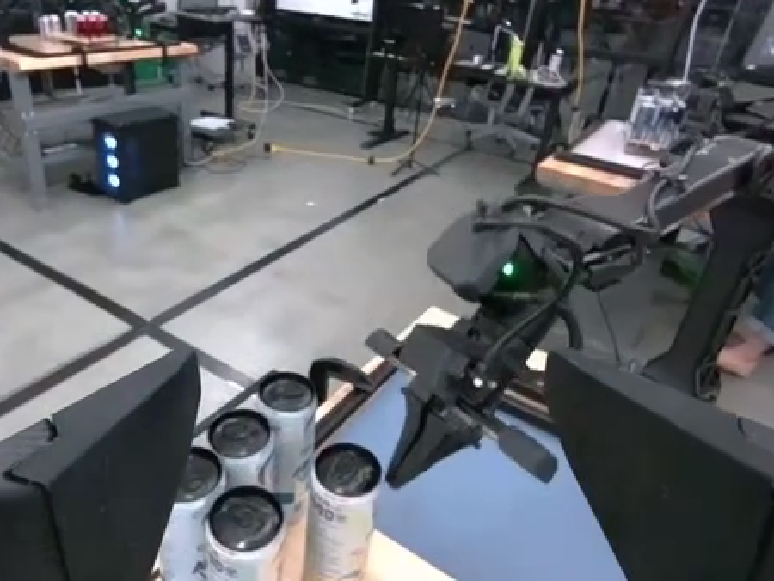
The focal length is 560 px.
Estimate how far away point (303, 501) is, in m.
0.565
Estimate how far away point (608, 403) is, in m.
0.086
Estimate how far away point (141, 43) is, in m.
3.235
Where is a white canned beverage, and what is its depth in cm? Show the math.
Pixel: (344, 466)
Edge pixels: (310, 510), (374, 516)
Size in pixels = √((374 - 310)² + (516 - 510)²) = 64 px
Real size ≈ 5.2 cm
Distance = focal length × real size / size in pixels = 560 × 5.2 / 64 = 45.5 cm
